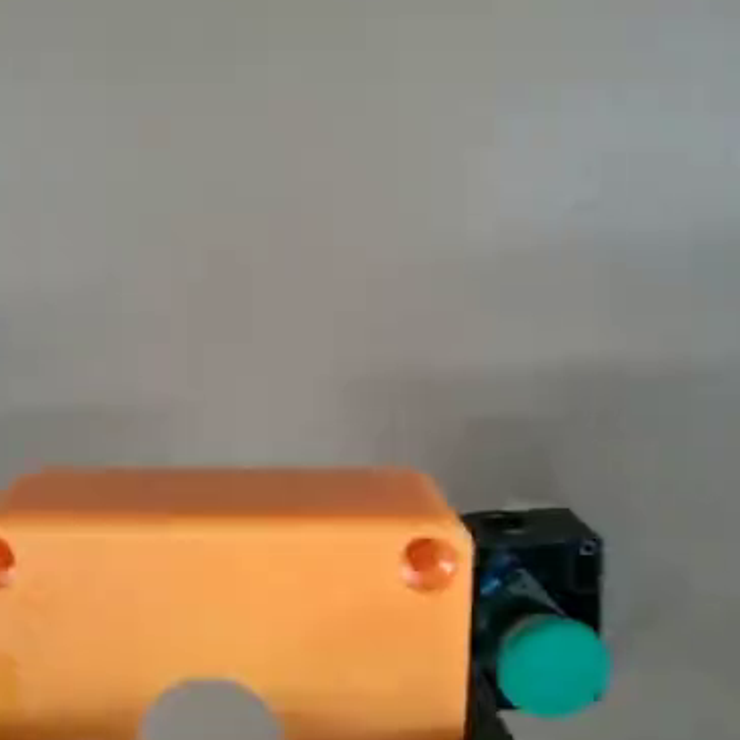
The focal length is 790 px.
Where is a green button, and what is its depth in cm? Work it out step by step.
Location: (556, 663)
Opposite edges: (499, 653), (609, 680)
Size in pixels = sqrt((609 - 499)^2 + (680 - 653)^2) = 113 px
Physical size ≈ 3.9 cm
Distance from the camera = focal length * physical size / size in pixels = 790 * 3.9 / 113 = 27.3 cm
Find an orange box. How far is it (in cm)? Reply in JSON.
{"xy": [108, 586], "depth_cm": 11.4}
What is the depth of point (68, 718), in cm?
11.7
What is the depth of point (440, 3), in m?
0.302
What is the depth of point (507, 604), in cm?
28.9
